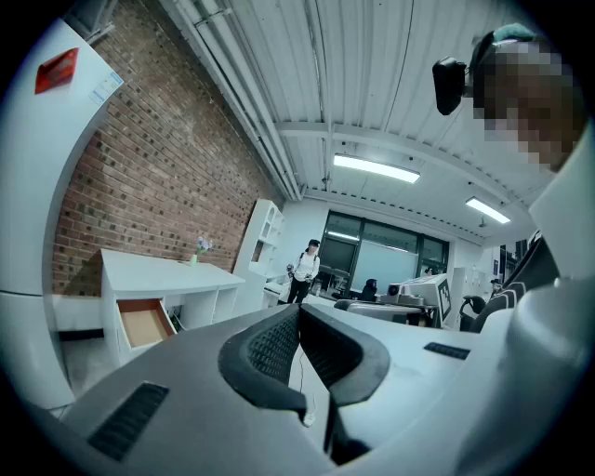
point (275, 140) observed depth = 181 centimeters
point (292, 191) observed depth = 333 centimeters
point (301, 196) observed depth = 358 centimeters
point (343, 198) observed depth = 361 centimeters
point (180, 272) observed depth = 96 centimeters
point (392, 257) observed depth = 333 centimeters
